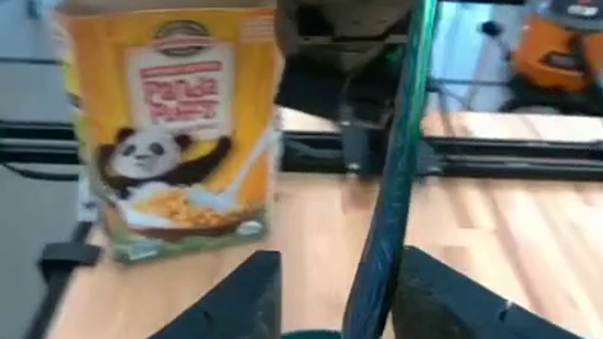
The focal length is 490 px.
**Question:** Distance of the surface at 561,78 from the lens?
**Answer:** It's roughly 251 centimetres from the lens.

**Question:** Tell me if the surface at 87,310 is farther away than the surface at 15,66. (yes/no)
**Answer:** no

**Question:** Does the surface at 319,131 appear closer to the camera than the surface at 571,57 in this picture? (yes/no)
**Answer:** yes

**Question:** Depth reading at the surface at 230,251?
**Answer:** 54 centimetres or so.

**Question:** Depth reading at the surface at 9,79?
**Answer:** I'd say 256 centimetres.

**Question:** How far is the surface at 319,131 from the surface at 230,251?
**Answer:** About 25 centimetres.

